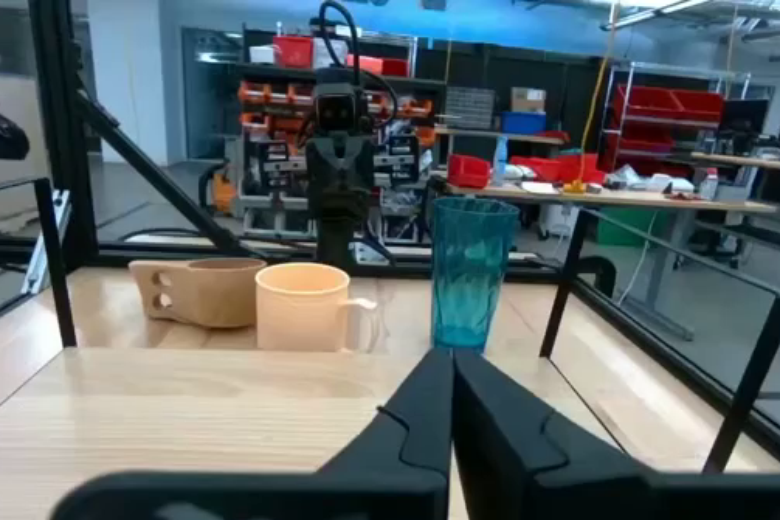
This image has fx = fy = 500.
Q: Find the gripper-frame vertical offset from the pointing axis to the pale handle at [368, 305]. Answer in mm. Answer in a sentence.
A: The gripper should go 121 millimeters down.
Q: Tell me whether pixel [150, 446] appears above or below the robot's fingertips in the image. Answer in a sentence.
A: In the image, pixel [150, 446] is below the robot's fingertips.
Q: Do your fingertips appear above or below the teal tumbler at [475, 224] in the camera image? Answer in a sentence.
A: The fingertips appear below the teal tumbler at [475, 224] in the camera image.
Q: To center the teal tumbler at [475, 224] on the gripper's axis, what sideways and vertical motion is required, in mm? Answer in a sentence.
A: You'd move 62 millimeters right and 65 millimeters down.
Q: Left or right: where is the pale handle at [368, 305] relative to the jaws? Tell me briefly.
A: Going by the photo, left.
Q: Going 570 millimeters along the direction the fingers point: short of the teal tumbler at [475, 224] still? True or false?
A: false
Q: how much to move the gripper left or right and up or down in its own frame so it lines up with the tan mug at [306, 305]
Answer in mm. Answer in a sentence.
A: It's 92 millimeters left and 115 millimeters down in the gripper's frame.
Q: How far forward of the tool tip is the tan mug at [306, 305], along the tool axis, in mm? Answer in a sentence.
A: It's 302 millimeters.
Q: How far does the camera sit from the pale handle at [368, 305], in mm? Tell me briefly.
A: Roughly 448 millimeters.
